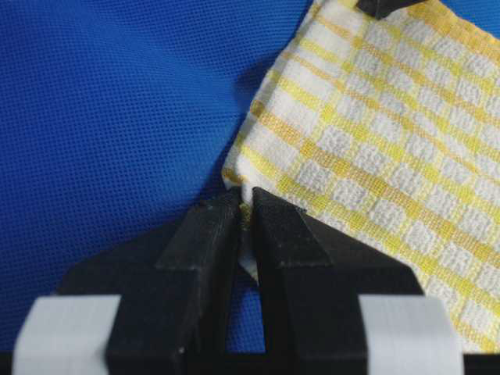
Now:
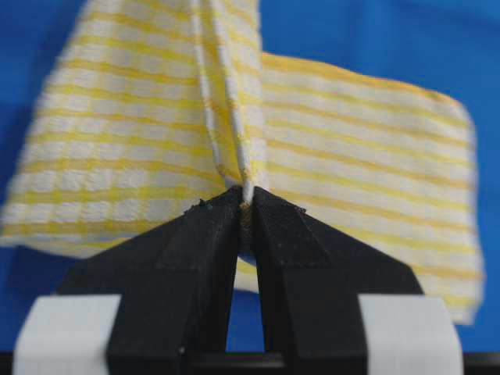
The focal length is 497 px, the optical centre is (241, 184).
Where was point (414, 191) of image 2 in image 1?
out of view
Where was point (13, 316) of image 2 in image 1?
out of view
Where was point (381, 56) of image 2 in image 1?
out of view
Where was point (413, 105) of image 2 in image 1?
out of view
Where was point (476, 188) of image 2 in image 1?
out of view
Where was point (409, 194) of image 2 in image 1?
out of view
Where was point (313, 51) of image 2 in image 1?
out of view
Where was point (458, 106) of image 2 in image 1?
out of view
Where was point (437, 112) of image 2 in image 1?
out of view
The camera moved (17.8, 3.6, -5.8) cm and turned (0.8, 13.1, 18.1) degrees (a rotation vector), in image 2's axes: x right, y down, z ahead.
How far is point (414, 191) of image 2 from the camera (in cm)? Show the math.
Match in image 1: out of view, so can't triangulate
Depth ≈ 26.2 cm
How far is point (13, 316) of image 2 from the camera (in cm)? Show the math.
Match in image 1: out of view, so can't triangulate
Depth ≈ 20.9 cm
